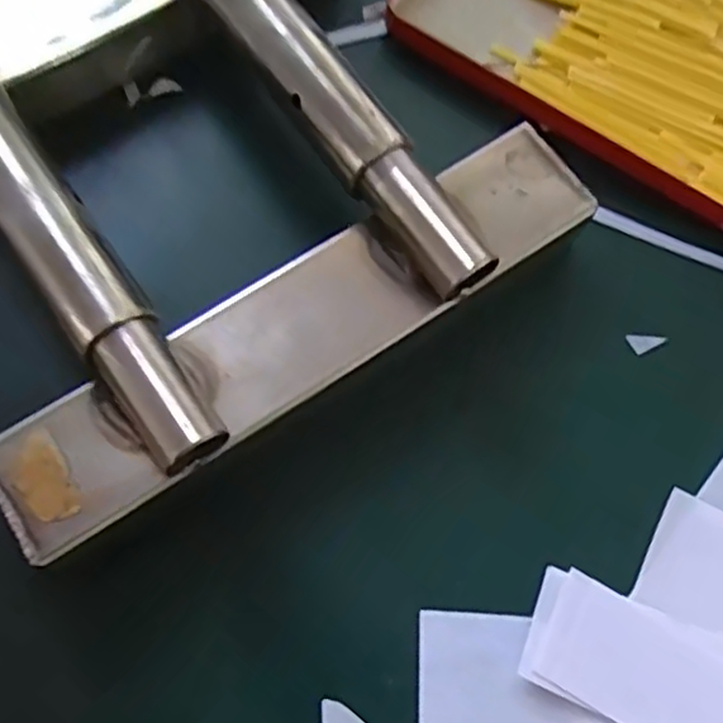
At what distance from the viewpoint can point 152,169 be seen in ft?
0.873

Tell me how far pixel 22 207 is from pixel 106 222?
0.027 meters

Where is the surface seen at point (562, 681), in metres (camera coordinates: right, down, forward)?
(0.056, 0.090, 0.212)

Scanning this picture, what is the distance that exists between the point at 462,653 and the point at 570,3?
0.242 metres

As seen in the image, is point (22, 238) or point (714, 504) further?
point (714, 504)

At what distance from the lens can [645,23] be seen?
29.5cm

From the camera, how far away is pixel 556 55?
29.2 centimetres

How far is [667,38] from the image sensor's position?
0.965 ft

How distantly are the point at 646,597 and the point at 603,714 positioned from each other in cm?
3.6

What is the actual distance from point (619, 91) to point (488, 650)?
0.666ft

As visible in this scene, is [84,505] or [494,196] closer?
[84,505]

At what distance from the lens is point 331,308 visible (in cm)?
22.0

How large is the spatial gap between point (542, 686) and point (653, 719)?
34 mm

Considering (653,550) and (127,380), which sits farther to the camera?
(653,550)

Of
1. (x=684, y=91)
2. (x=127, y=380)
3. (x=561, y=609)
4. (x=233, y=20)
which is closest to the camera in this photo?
(x=127, y=380)

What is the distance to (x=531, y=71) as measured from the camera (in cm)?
28.7

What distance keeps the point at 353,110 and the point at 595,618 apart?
6.45 inches

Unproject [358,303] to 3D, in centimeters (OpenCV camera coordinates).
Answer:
(-0.1, -1.7, 22.3)

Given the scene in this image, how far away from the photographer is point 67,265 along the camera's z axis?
20.1 cm

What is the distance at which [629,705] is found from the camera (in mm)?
216

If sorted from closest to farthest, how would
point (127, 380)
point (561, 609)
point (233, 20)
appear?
point (127, 380) → point (561, 609) → point (233, 20)

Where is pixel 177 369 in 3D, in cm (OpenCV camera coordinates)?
(-5.1, 0.2, 20.5)

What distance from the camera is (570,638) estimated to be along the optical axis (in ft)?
0.704
